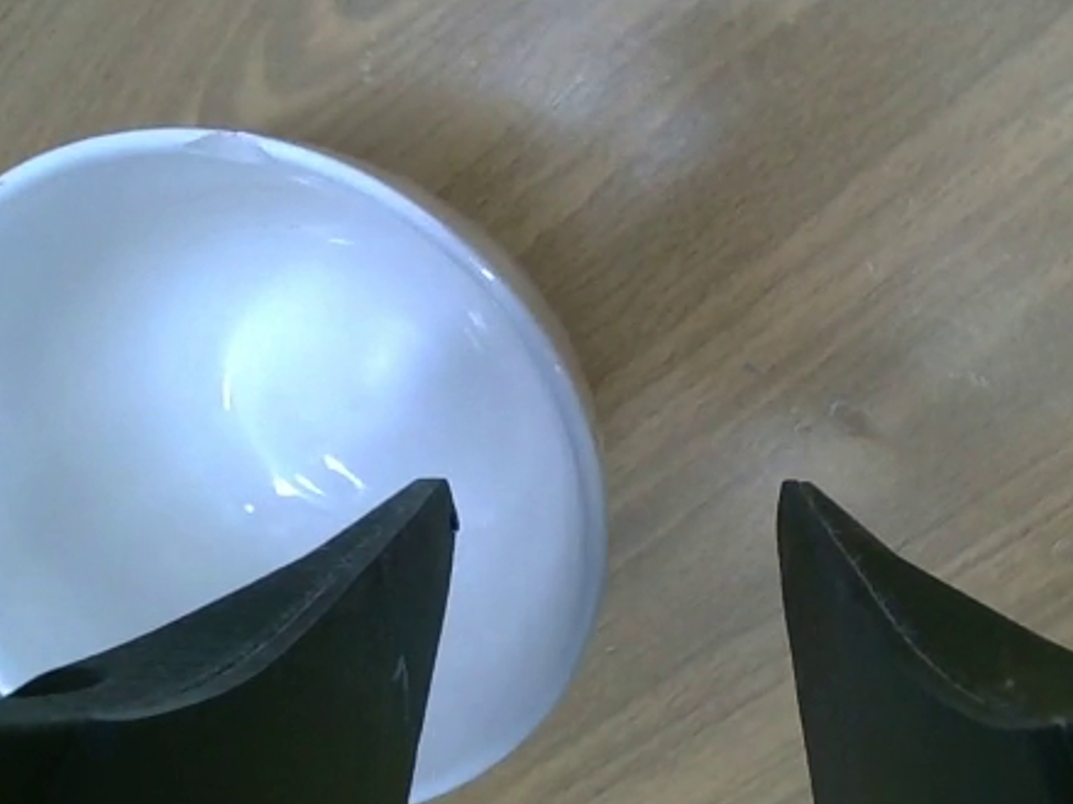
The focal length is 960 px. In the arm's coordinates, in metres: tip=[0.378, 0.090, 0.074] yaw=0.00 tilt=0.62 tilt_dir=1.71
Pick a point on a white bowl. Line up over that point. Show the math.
White bowl: pixel (177, 348)
Going straight down, the gripper lands at: (613, 504)
Gap right in the image ~ -0.088 m
Gap up in the image ~ 0.017 m
Image right, in the arm's axes = (cos(yaw), sin(yaw)) = (cos(0.00), sin(0.00)) = (1.000, 0.000)
Image up, in the arm's axes = (-sin(yaw), cos(yaw)) = (0.000, 1.000)
Move = gap right * image right + gap up * image up = -0.088 * (1.000, 0.000) + 0.017 * (0.000, 1.000) = (-0.088, 0.017) m
Goal = tip + move = (0.378, 0.090) + (-0.088, 0.017) = (0.290, 0.107) m
Length of the move = sqrt((-0.088)**2 + 0.017**2) = 0.090 m
Lined up already (within 0.02 m)? 0.090 >= 0.02, so no
